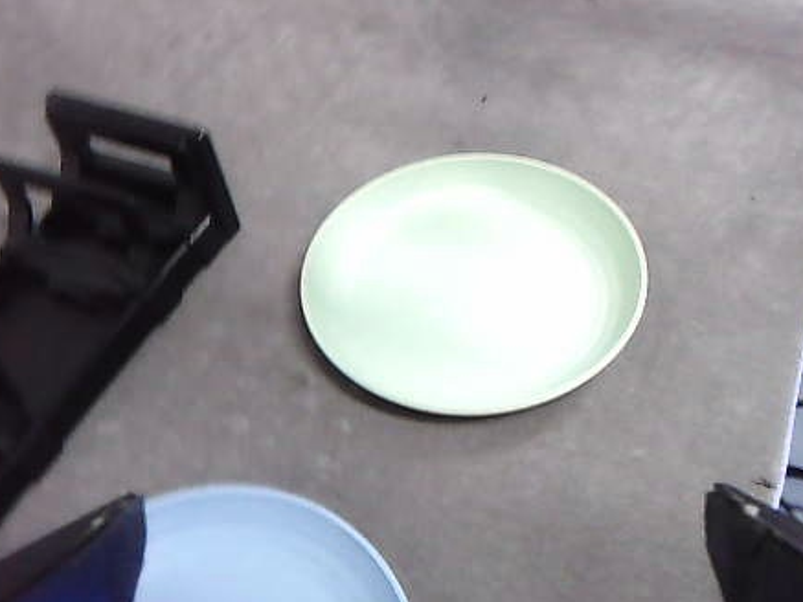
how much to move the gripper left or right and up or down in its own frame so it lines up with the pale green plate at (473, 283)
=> right by 2.8 centimetres, then down by 6.8 centimetres
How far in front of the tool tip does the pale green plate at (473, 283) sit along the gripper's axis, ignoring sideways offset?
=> about 37.3 centimetres
